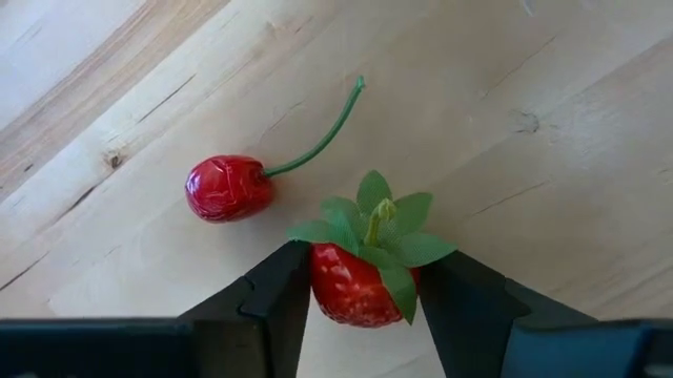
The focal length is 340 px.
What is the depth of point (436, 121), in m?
0.108
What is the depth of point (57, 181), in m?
0.135
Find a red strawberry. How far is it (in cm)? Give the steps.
Location: (363, 275)
Endpoints: (324, 244), (369, 327)
Apparent size = sqrt((369 - 324)**2 + (327 - 244)**2) = 94 px
Physical size ~ 2.5 cm
Depth = focal length * physical size / apparent size = 340 * 2.5 / 94 = 9.0 cm
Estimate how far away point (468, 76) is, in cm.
10.4
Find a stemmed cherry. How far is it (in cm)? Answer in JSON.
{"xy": [228, 187], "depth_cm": 9.9}
